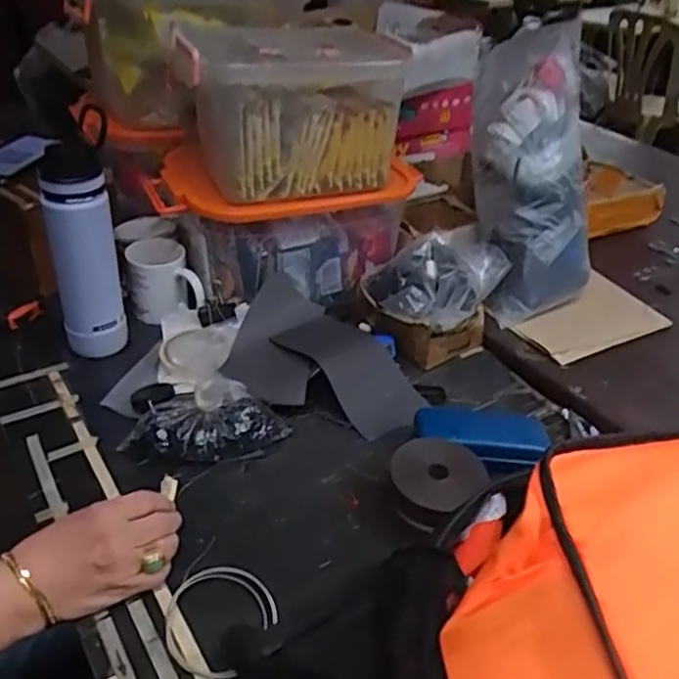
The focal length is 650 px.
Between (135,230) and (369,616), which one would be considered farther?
(135,230)

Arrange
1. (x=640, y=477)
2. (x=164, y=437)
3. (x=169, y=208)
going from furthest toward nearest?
1. (x=169, y=208)
2. (x=164, y=437)
3. (x=640, y=477)

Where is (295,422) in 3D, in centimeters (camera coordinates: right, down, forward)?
(-5.1, 9.6, 75.8)

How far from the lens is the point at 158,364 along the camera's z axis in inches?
32.57

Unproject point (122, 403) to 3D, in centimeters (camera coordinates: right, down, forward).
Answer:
(-25.7, 7.6, 77.0)

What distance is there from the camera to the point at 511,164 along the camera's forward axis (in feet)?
3.041

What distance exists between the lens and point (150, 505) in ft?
1.953

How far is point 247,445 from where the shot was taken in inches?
27.91

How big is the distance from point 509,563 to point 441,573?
0.073 meters

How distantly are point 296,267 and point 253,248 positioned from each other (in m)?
0.074

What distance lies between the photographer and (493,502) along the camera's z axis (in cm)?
57.0

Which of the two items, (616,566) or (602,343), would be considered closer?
(616,566)

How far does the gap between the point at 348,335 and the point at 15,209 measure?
0.509 m

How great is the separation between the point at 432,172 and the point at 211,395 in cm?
63.2

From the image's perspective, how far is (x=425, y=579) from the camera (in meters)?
0.471

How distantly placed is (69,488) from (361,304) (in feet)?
1.474

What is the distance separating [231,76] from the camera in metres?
0.725

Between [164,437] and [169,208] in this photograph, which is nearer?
[164,437]

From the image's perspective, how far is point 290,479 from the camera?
69.9 cm

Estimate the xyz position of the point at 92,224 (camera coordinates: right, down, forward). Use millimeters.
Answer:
(-300, -140, 789)

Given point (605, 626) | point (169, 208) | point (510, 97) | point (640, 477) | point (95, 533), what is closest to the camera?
point (605, 626)

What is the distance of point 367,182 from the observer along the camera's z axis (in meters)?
0.868

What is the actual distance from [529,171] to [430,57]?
316 mm
